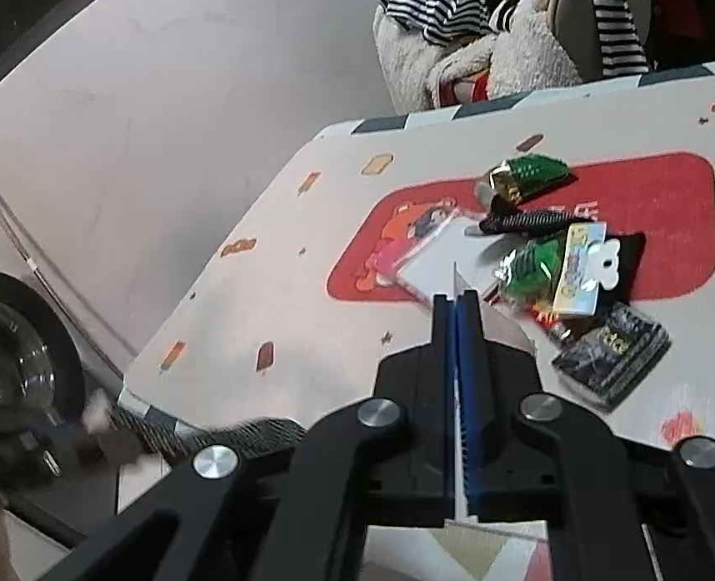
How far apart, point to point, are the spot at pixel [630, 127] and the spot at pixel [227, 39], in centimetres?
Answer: roughly 100.3 cm
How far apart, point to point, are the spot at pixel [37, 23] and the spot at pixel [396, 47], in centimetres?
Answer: roughly 102.8 cm
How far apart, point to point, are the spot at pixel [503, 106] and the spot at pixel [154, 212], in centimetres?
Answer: roughly 101.2 cm
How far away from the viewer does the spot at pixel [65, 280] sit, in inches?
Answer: roughly 53.1 in
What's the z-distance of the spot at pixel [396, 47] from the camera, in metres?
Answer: roughly 1.043 m
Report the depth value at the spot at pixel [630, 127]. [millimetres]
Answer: roughly 468 mm
